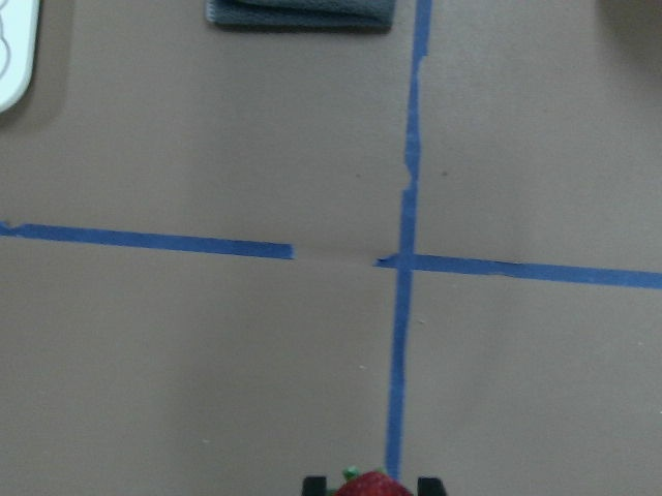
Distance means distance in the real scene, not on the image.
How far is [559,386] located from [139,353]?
0.877 ft

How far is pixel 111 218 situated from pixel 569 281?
297 millimetres

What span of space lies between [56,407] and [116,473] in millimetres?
59

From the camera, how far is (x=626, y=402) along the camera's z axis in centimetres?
29.1

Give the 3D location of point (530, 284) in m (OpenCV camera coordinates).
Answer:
(0.123, 0.024, 0.297)

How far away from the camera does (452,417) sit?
29.8cm

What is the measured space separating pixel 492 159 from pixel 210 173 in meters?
0.182

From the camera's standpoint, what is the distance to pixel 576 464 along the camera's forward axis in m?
0.291

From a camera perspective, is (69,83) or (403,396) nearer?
(403,396)

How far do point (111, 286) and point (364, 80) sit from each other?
0.704 feet

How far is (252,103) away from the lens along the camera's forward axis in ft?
1.029

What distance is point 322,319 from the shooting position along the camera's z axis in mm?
306

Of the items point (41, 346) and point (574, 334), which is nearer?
point (574, 334)

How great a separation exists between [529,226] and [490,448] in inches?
5.51

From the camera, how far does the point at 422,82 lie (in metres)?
0.307

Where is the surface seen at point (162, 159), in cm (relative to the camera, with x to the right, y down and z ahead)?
(-11.2, -5.7, 31.6)

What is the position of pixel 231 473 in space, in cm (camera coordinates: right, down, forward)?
(-6.5, 14.6, 30.6)

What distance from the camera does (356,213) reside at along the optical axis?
0.306 m

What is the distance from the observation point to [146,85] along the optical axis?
0.319 m

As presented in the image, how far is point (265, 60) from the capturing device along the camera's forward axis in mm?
314
